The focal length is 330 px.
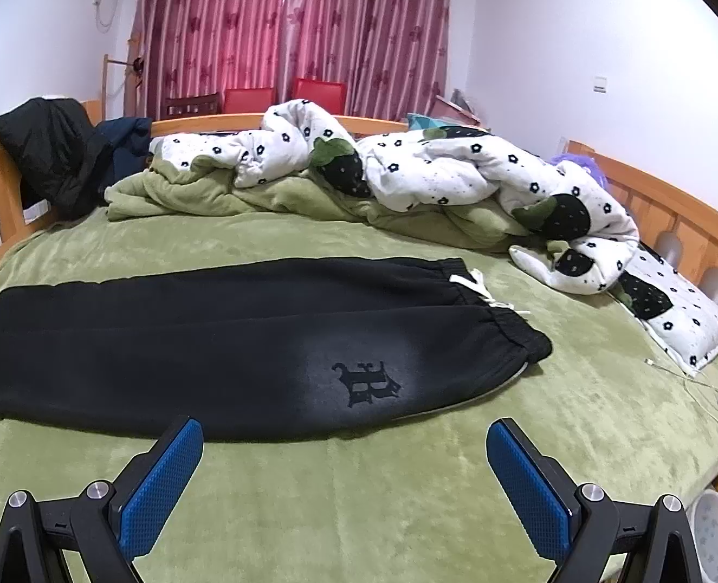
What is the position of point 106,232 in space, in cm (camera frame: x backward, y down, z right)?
(-68.7, -17.3, -65.7)

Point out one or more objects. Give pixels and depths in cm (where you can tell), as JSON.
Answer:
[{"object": "embroidered emblem", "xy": [366, 383], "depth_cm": 34.8}, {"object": "black pants", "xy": [209, 350], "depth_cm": 35.2}, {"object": "white cable", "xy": [706, 387]}]

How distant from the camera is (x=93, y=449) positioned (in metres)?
0.225

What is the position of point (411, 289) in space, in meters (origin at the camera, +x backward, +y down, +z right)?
(-0.521, -0.004, 0.082)

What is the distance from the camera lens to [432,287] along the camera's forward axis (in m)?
0.522

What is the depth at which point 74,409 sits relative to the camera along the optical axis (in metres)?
0.246

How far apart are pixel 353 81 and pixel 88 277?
2.255m

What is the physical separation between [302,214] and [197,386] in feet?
1.980

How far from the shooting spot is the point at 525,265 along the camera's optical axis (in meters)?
0.726

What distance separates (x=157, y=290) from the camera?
0.472 m

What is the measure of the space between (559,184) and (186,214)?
0.941m

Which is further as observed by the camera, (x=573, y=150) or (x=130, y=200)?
(x=573, y=150)

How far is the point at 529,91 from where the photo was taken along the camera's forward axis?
59.92 inches

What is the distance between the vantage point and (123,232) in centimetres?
68.9

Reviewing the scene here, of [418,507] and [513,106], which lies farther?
[513,106]

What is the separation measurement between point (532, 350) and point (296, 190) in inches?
25.60

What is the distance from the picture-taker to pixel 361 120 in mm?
1037

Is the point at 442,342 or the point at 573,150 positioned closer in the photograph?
the point at 442,342
